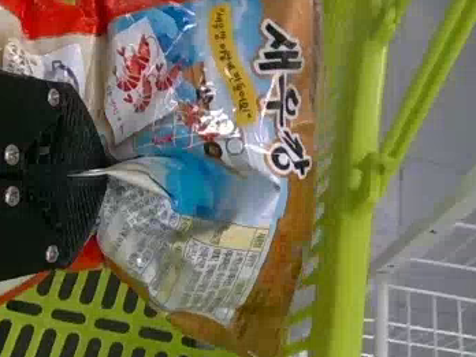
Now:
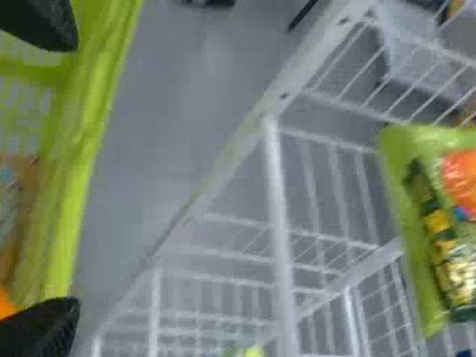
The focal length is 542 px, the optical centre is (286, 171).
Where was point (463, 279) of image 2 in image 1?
out of view
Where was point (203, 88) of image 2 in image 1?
[404, 54]
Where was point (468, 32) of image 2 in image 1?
out of view
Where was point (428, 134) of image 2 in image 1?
out of view
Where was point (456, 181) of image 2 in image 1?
out of view
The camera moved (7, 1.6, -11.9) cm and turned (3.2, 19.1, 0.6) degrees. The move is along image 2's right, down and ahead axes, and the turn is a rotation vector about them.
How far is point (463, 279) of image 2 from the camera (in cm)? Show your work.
Match in image 1: out of view, so can't triangulate
Depth by eye ≈ 33.7 cm
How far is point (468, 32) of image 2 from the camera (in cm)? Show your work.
Match in image 1: out of view, so can't triangulate
Depth by eye ≈ 202.7 cm
